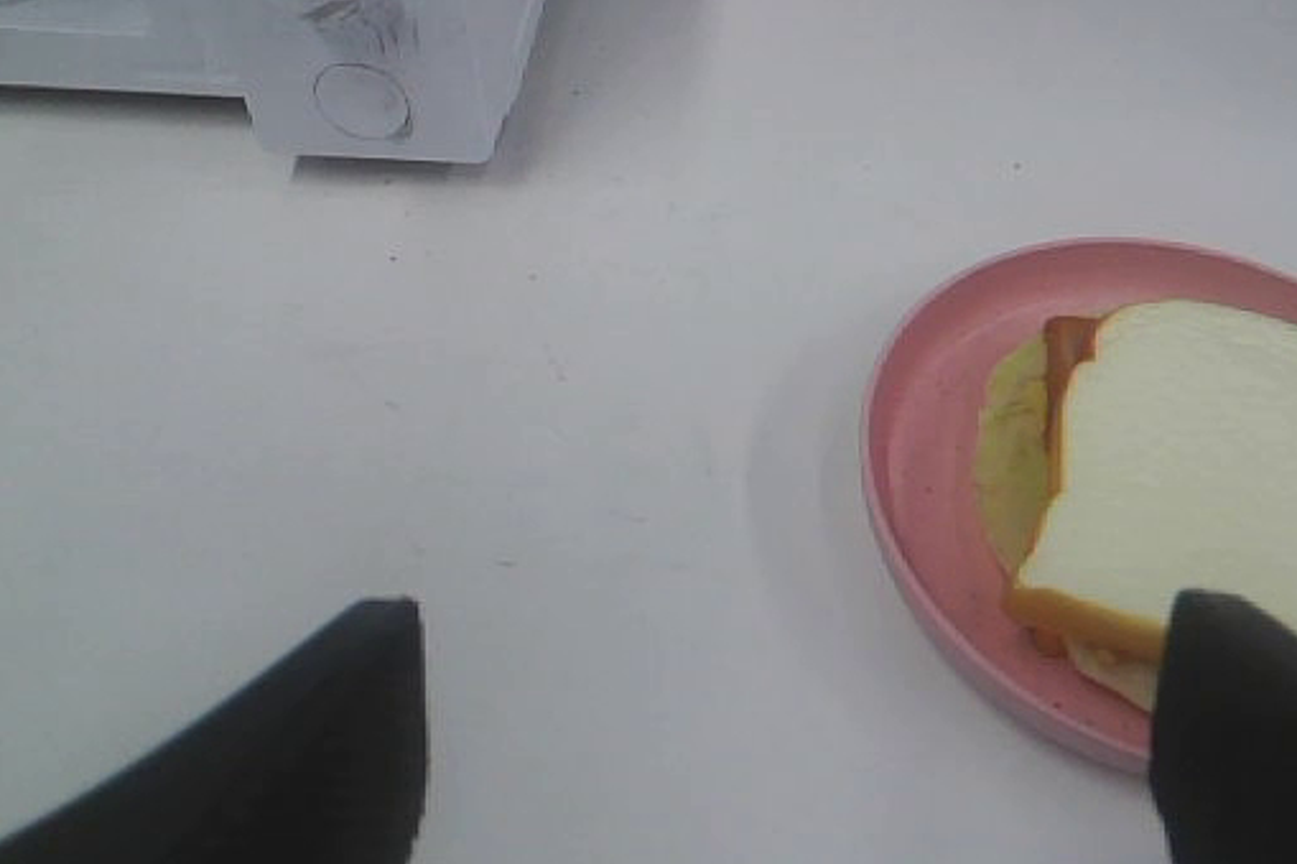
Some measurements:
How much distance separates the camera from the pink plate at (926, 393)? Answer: Roughly 45.2 cm
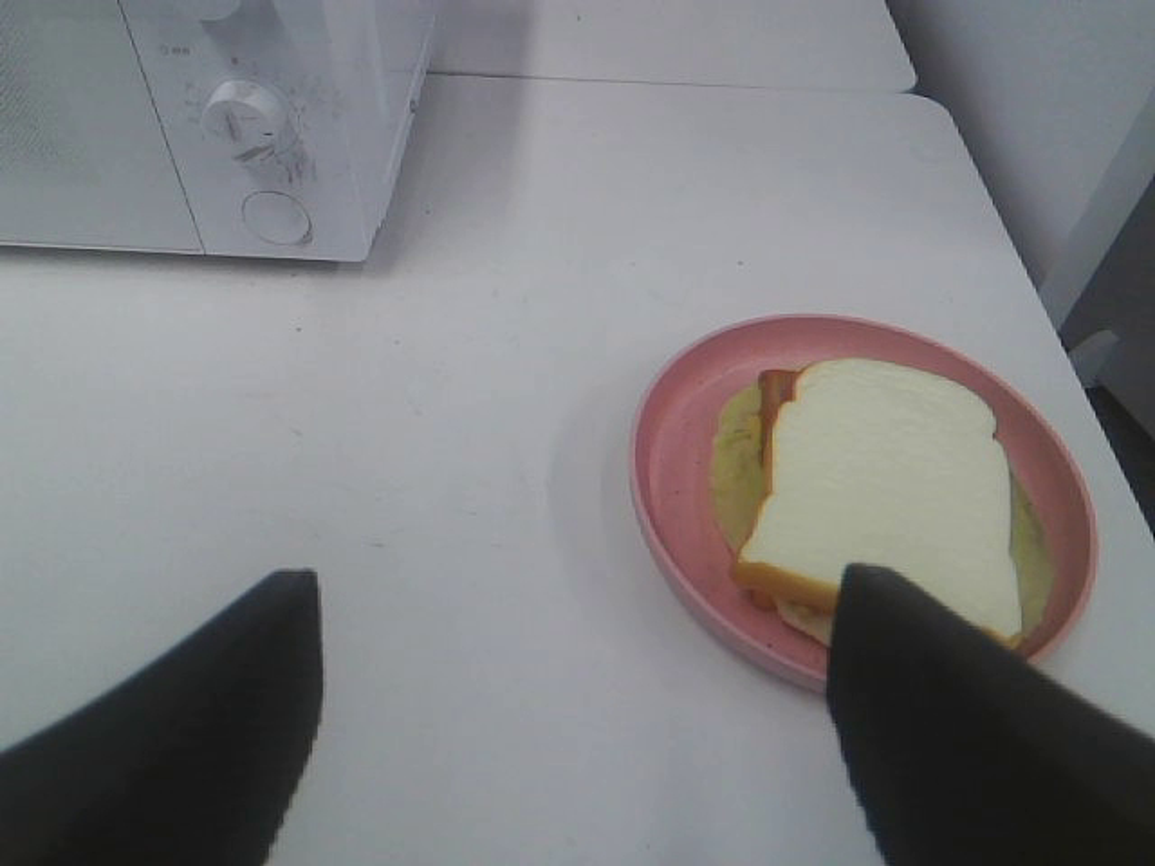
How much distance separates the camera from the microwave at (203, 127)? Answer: Roughly 45.8 cm
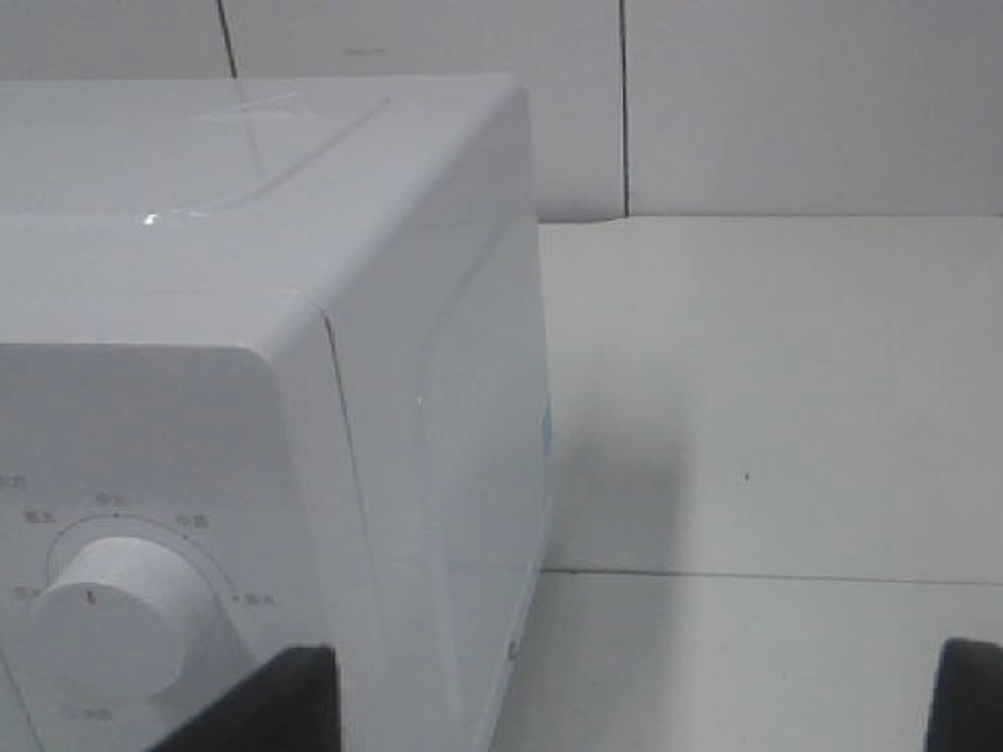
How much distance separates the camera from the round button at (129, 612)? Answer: Roughly 24.1 cm
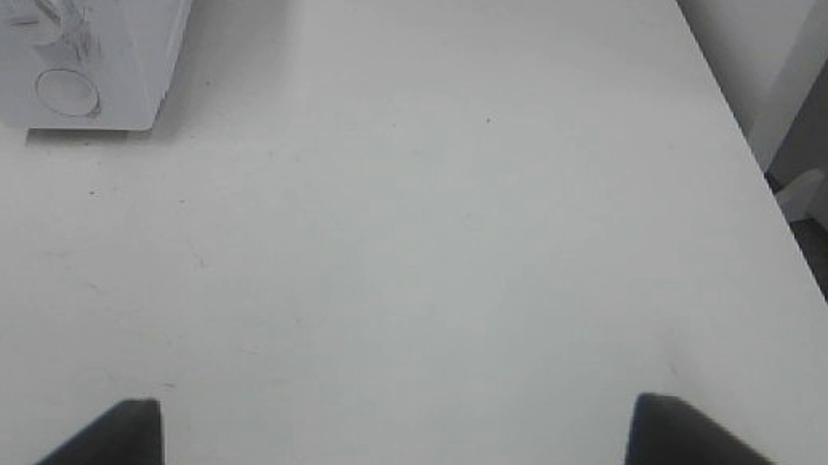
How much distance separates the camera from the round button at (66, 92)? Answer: Roughly 48.8 cm
